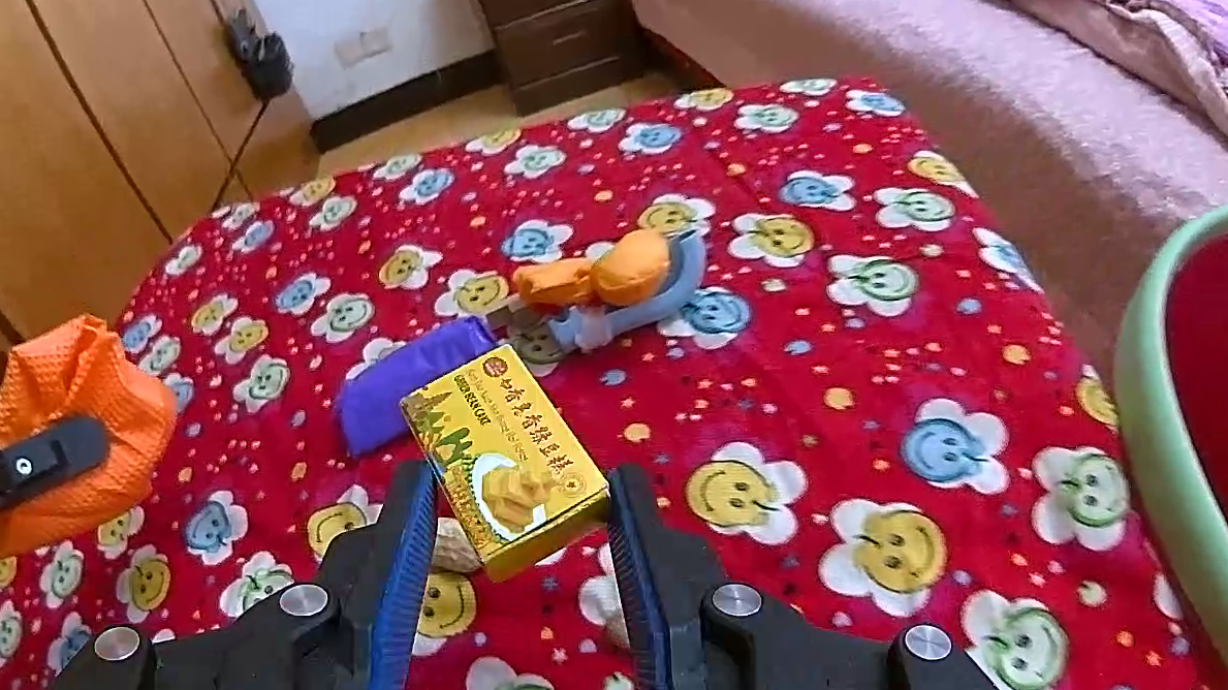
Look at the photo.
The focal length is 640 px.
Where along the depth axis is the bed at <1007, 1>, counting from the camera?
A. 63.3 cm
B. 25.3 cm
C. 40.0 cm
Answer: A.
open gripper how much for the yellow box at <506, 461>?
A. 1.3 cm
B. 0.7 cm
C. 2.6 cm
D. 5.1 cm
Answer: C.
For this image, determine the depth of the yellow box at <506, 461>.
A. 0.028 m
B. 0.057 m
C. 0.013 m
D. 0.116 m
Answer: D.
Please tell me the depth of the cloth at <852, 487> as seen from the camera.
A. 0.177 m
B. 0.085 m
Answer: A.
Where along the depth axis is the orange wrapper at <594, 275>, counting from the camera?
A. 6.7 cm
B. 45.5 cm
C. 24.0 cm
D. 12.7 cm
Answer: C.
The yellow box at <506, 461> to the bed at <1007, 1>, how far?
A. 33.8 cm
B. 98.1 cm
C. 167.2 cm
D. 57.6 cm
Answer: B.
